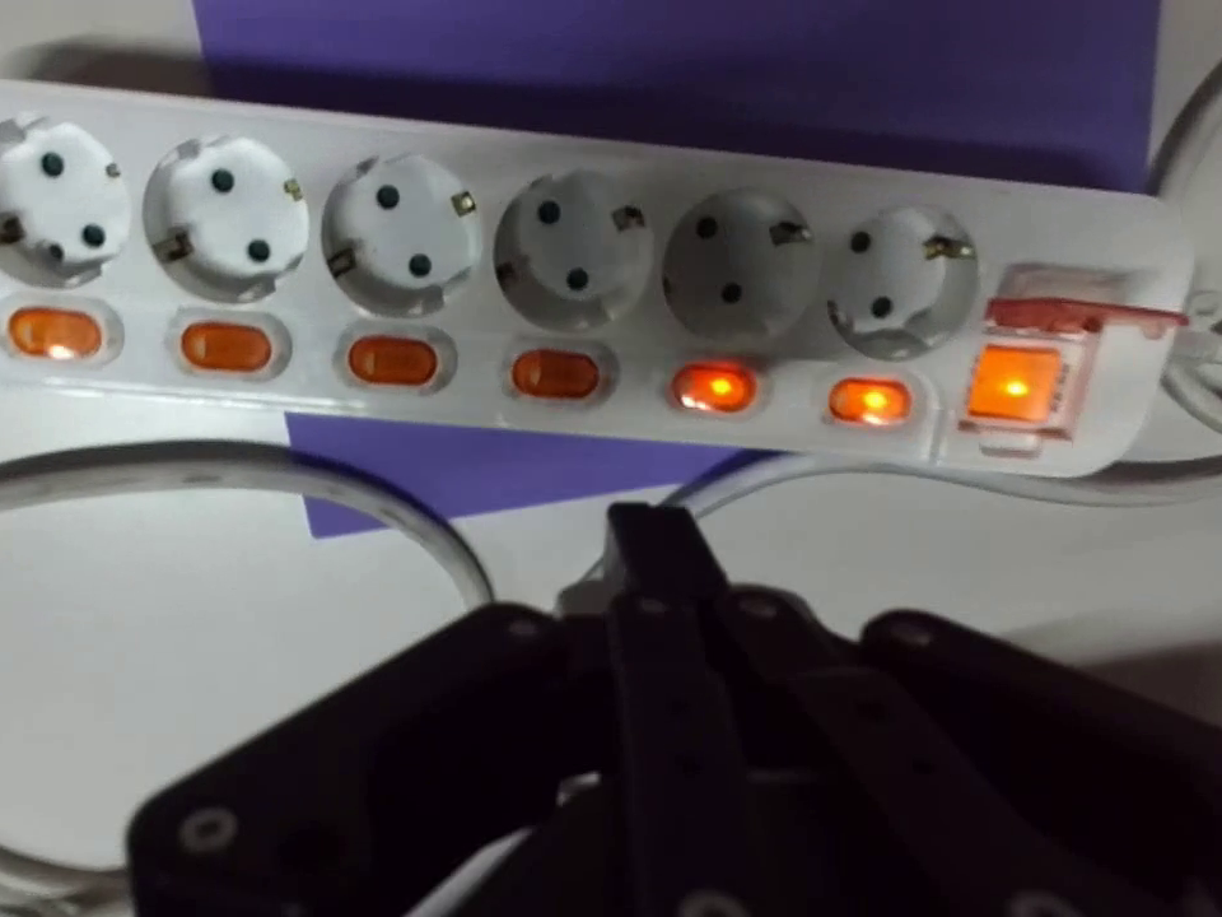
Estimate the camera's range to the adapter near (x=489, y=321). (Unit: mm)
236 millimeters.
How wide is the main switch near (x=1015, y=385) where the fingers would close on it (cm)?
2.4 centimeters.
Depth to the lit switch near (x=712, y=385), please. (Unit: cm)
24.2 centimeters.
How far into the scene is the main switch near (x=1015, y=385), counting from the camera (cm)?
24.6 centimeters.
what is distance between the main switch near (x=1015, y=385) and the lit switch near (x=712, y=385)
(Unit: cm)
8.1 centimeters.
